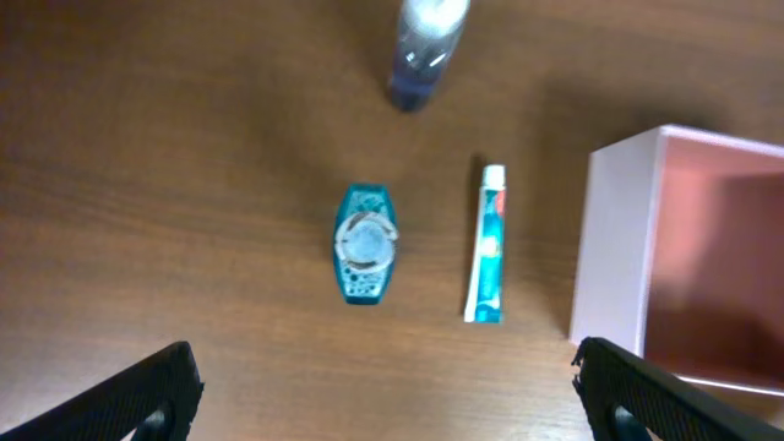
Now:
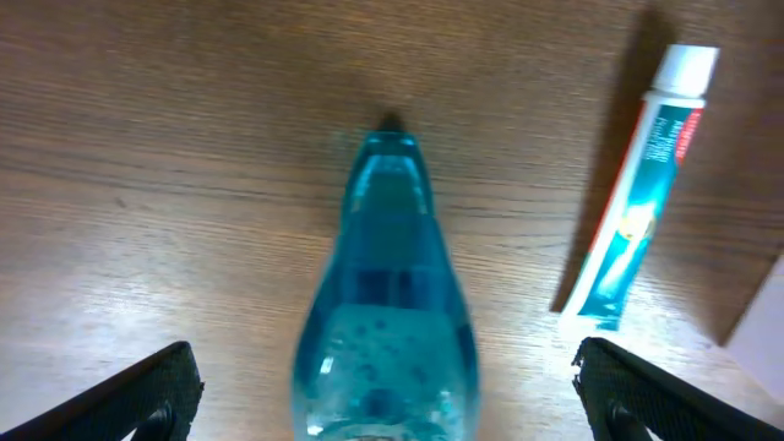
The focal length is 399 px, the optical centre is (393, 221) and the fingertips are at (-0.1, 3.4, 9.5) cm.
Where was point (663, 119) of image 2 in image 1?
[488, 195]
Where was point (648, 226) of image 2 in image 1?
[496, 247]
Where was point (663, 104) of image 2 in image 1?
[486, 189]
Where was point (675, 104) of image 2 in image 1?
[491, 188]
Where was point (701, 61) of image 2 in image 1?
[497, 171]
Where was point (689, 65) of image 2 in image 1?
[493, 172]
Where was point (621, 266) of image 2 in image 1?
[490, 275]
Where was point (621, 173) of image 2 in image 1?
[477, 224]
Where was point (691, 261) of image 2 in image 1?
[530, 279]
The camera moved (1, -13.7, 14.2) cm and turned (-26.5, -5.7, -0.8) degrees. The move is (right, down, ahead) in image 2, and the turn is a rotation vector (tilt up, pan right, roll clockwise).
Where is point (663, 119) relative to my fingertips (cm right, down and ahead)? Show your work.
Match in image 1: (488, 195)
Lens distortion: small
Without the rotation = (488, 195) rotated by (26.5, 5.7, 0.8) degrees = (552, -14)
Parallax in y = -14 - 119 = -133 px
Pixels from centre = -14 - 221 = -235 px
Depth = (focal length × move down - pixels from centre × move ahead) / parallax = (399 × (-13.7) - (-235) × 14.2) / (-133) = (-5466.3 - (-3337)) / (-133) = -2129.3 / (-133) = 16.0 cm
Right of the camera ≈ 11.0 cm
Down from the camera ≈ -4.1 cm
From the fingertips = (right, down, depth) - fingertips = (11.0, -4.1, 16.0) - (-0.1, 3.4, 9.5) = (11.1, -7.5, 6.5) cm
Between the fingers? no
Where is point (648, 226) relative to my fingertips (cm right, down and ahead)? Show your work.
Match in image 1: (496, 247)
Lens distortion: small
Without the rotation = (496, 247) rotated by (26.5, 5.7, 0.8) degrees = (552, 53)
Parallax in y = 53 - 226 = -173 px
Pixels from centre = 53 - 221 = -168 px
Depth = (focal length × move down - pixels from centre × move ahead) / parallax = (399 × (-13.7) - (-168) × 14.2) / (-173) = (-5466.3 - (-2385.6)) / (-173) = -3080.7 / (-173) = 17.8 cm
Right of the camera = (x - centre x) × depth / focal length = (648 - 393) × 17.8 / 399 = 11.4 cm
Down from the camera = (y - centre y) × depth / focal length = (226 - 221) × 17.8 / 399 = 0.2 cm
From the fingertips = (right, down, depth) - fingertips = (11.4, 0.2, 17.8) - (-0.1, 3.4, 9.5) = (11.5, -3.2, 8.3) cm
Between the fingers? no
